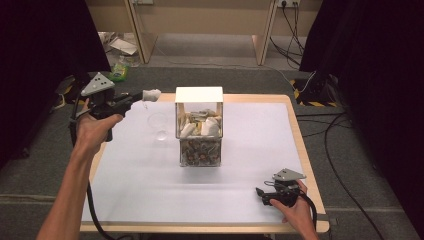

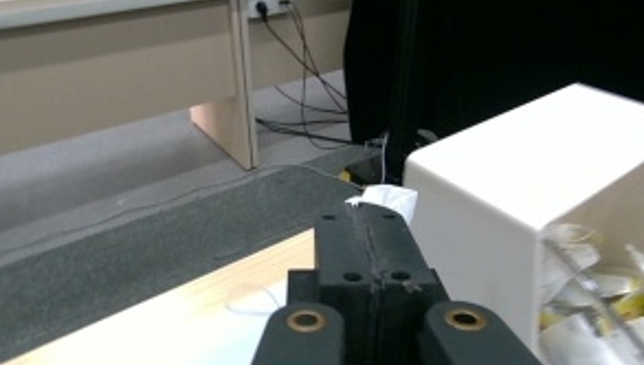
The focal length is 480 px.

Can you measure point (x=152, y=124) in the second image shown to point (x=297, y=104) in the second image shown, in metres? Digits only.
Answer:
0.69
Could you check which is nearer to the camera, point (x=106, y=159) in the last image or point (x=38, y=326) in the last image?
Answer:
point (x=38, y=326) in the last image
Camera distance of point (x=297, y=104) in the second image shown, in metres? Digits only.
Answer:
2.31
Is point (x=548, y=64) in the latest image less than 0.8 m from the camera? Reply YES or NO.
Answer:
NO
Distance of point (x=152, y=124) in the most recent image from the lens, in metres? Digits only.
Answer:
2.26
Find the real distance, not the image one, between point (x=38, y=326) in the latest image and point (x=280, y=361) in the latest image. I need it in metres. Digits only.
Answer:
1.47
